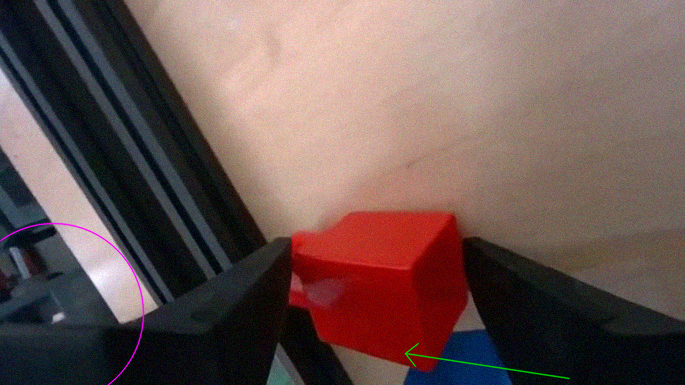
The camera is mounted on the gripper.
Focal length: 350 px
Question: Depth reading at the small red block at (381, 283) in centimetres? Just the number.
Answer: 8.2

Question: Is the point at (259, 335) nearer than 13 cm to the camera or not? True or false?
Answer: true

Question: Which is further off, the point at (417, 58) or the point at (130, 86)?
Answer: point at (130, 86)

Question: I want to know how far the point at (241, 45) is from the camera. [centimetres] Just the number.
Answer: 10.5

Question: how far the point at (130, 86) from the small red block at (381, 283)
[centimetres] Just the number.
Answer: 10.8

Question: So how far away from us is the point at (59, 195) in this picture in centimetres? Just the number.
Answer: 21.0

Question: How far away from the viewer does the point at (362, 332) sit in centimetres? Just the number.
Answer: 9.2

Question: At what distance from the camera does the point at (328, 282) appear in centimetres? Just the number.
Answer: 9.2

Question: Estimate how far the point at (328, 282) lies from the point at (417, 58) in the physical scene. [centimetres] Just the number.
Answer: 6.1

